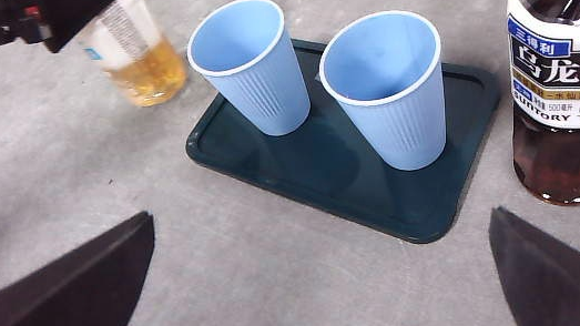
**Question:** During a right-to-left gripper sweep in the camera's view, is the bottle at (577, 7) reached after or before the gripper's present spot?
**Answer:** before

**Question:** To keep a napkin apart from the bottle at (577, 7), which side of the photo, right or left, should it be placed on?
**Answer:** left

